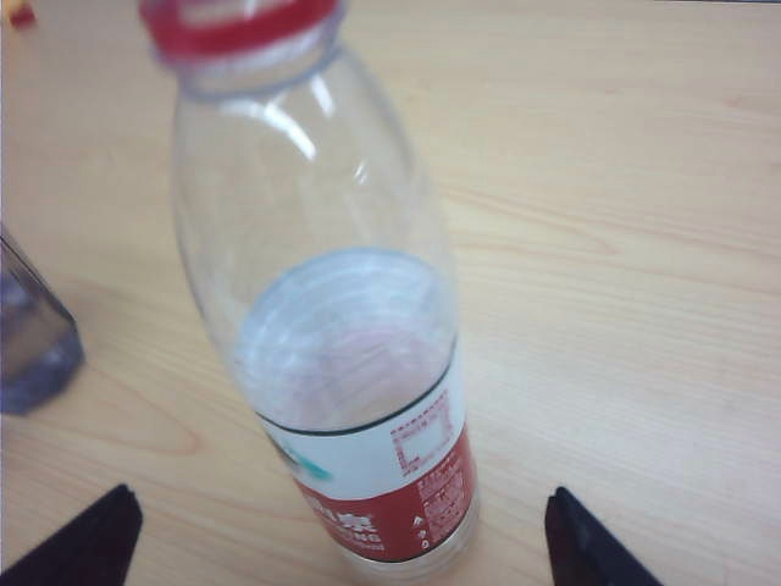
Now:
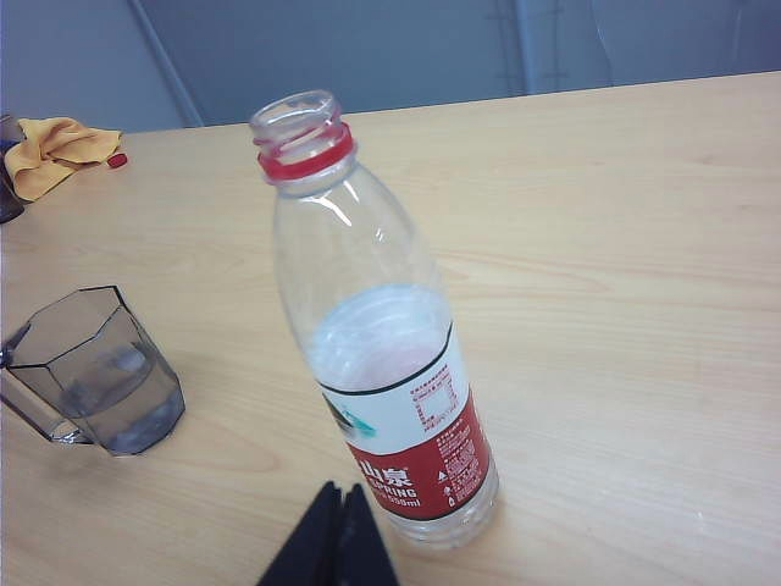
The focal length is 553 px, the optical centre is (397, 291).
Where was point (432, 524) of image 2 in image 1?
[396, 565]
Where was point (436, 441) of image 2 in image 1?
[417, 485]
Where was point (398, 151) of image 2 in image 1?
[368, 50]
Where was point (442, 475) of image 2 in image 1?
[418, 520]
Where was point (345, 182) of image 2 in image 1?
[316, 80]
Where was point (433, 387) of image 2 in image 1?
[424, 422]
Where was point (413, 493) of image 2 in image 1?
[376, 538]
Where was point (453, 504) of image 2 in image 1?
[426, 546]
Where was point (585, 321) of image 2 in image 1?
[587, 290]
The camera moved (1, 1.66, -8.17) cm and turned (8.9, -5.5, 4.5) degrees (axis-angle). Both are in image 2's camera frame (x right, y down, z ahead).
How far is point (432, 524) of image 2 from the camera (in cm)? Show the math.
In image 1: (396, 565)
Lens distortion: small
With the camera's turn undone = (396, 565) rotated by (-8.9, 5.5, -4.5) degrees = (479, 681)
Shift in y = 681 - 524 = 157 px
Pixels from centre = 681 - 291 = 390 px
Depth = (focal length * move down - pixels from centre * move ahead) / shift = (553 * 1.66 - 390 * (-8.17)) / 157 = (917.98 - (-3186.3)) / 157 = 4104.28 / 157 = 26.1 cm
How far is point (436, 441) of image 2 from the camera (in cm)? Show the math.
In image 1: (417, 485)
Lens distortion: small
With the camera's turn undone = (417, 485) rotated by (-8.9, 5.5, -4.5) degrees = (494, 586)
Shift in y = 586 - 441 = 145 px
Pixels from centre = 586 - 291 = 295 px
Depth = (focal length * move down - pixels from centre * move ahead) / shift = (553 * 1.66 - 295 * (-8.17)) / 145 = (917.98 - (-2410.15)) / 145 = 3328.13 / 145 = 23.0 cm
